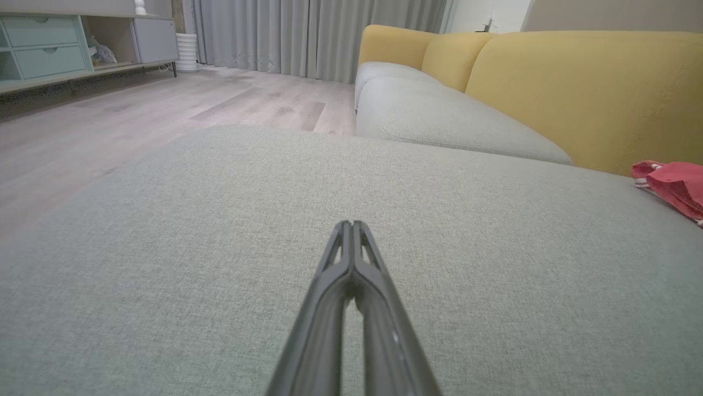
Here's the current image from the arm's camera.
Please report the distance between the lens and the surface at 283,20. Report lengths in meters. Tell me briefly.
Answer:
From the viewpoint of this photo, the surface at 283,20 is 3.121 m away.
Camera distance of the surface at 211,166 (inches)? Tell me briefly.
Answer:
The surface at 211,166 is at a depth of 12.4 in.
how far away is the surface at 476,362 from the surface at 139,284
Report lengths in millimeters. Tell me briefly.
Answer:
The real-world distance between the surface at 139,284 and the surface at 476,362 is approximately 227 mm.
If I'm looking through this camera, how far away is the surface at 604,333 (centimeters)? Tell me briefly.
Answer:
The surface at 604,333 lies at roughly 18.7 cm from the camera.
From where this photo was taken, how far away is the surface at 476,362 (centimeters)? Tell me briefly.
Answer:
The estimated depth of the surface at 476,362 from the camera is 16.4 cm.
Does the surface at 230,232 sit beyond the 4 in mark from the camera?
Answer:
yes
